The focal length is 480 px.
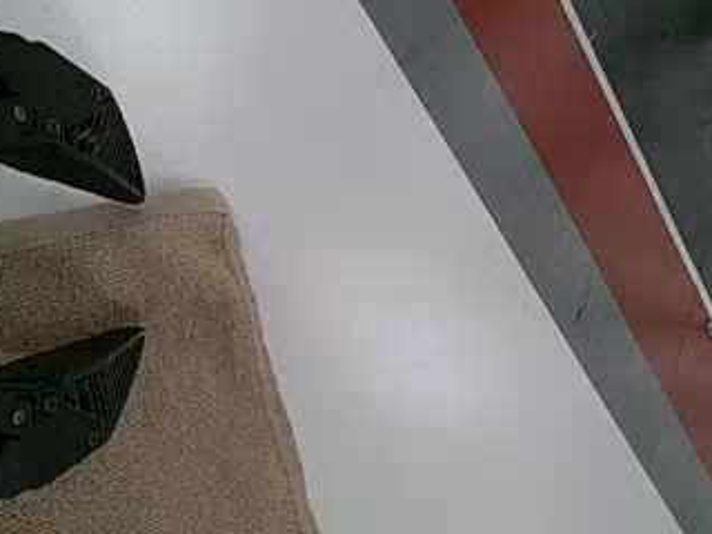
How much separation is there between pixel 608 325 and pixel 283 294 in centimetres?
227.7

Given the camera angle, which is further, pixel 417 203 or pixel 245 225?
pixel 417 203

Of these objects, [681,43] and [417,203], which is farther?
[681,43]

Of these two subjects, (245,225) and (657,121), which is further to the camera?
(657,121)

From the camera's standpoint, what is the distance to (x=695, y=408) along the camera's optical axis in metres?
2.69

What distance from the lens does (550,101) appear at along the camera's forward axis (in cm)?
219.1

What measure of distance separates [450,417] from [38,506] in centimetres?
23.2

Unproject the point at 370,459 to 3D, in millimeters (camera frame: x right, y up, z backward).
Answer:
(7, -108, -271)

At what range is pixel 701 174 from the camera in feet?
10.90

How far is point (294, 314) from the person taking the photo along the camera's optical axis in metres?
0.25

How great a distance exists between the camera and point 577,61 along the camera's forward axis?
7.960 ft

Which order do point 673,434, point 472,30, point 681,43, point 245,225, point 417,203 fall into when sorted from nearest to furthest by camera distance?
point 245,225, point 417,203, point 472,30, point 673,434, point 681,43

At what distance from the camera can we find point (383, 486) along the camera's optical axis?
274 millimetres

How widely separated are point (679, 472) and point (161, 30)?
9.778 feet

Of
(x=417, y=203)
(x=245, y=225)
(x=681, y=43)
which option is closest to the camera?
(x=245, y=225)

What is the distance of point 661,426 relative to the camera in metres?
2.41

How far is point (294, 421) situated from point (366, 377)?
5.2 centimetres

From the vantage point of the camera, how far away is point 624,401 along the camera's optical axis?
220.3 cm

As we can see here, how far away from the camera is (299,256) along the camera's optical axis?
0.851 feet

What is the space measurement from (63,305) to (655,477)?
8.963 ft

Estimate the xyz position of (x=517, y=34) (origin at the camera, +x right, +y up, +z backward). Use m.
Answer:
(0.678, 0.988, -2.095)

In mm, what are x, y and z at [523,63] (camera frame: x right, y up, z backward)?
(704, 862, -2092)

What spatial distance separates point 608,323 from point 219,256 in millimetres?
2318
